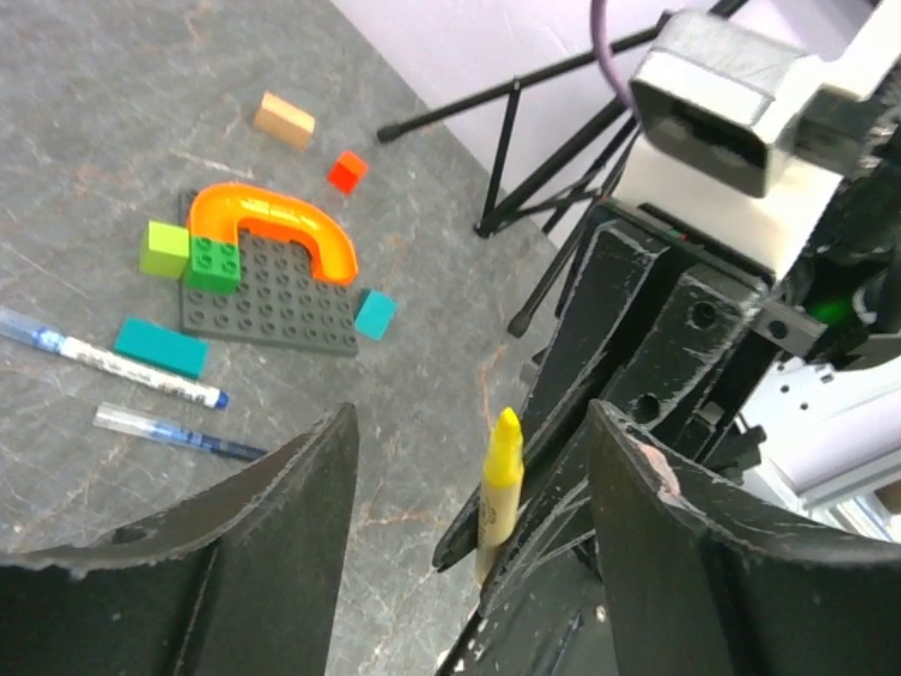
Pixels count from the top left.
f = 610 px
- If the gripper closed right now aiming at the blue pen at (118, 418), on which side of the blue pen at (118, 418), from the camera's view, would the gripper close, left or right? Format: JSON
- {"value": "right"}
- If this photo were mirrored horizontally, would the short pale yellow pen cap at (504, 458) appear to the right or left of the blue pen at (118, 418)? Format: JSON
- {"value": "left"}
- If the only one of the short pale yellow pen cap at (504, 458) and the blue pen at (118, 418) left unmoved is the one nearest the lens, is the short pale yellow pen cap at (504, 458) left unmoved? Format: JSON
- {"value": "yes"}
